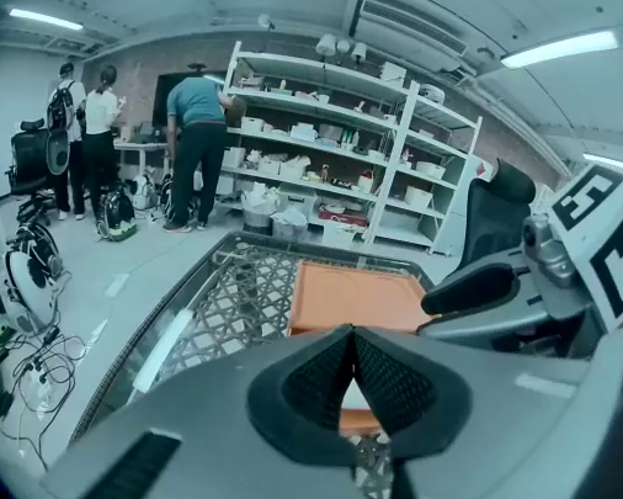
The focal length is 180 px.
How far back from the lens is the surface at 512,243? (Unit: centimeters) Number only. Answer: 63.1
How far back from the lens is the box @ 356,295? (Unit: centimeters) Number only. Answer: 29.8
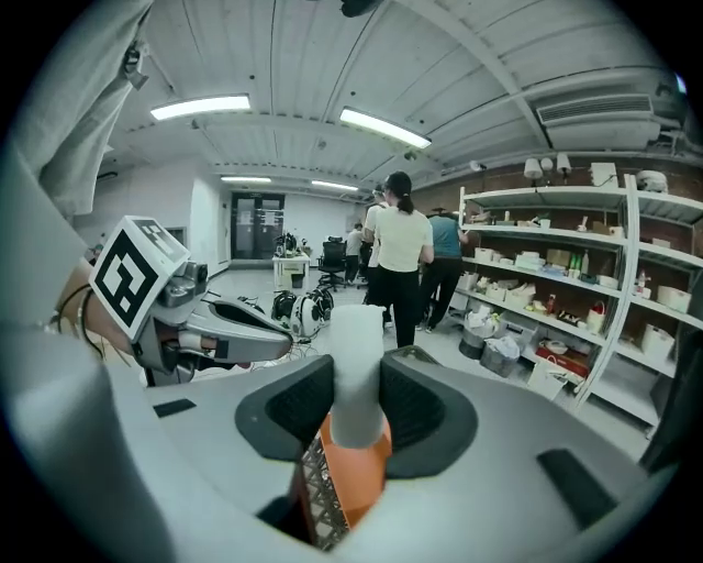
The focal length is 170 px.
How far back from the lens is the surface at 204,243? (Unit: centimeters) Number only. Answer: 290.3
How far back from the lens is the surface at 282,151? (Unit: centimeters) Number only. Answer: 270.6
